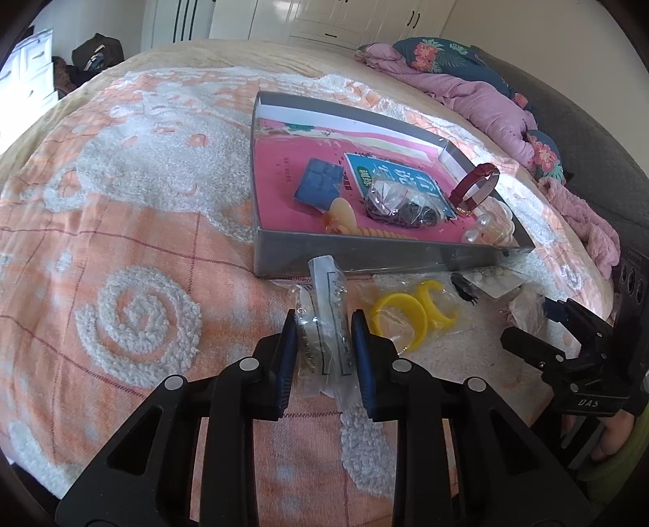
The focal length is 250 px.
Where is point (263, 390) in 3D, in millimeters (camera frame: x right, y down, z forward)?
(-19, 40, 67)

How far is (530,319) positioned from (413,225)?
0.425ft

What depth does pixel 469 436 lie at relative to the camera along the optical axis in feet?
0.151

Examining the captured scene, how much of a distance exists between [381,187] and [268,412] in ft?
0.551

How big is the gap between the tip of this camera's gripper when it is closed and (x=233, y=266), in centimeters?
6.1

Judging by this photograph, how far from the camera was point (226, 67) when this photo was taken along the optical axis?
0.429m

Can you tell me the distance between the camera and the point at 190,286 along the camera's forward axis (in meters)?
0.121

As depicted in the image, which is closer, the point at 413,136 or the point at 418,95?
the point at 413,136

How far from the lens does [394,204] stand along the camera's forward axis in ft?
0.600

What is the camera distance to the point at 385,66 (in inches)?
45.65

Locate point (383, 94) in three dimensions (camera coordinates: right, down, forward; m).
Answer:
(0.181, -0.495, 0.621)

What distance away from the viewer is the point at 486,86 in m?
0.820

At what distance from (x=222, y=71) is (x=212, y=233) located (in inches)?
19.07

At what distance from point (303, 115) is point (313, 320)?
0.857 feet

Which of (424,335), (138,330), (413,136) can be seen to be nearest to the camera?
(138,330)

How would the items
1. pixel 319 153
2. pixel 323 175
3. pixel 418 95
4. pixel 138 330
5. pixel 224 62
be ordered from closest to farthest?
pixel 138 330
pixel 323 175
pixel 319 153
pixel 224 62
pixel 418 95

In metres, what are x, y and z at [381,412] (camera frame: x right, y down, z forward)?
(0.017, 0.045, 0.062)

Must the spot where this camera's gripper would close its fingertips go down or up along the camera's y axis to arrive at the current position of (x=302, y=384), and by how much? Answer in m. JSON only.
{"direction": "down", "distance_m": 0.025}

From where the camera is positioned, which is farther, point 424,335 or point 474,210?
point 474,210

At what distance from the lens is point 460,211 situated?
26.3cm

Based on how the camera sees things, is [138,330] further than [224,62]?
No

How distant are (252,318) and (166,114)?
11.26 inches

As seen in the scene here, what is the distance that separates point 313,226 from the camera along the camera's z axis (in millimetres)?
175

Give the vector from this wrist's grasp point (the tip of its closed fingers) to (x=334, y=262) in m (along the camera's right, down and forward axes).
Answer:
(0.006, -0.033, 0.002)

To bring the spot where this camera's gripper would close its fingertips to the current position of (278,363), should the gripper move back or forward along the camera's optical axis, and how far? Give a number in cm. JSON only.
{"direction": "back", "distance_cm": 5.2}

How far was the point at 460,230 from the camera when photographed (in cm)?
23.9

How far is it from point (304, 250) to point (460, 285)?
142 mm
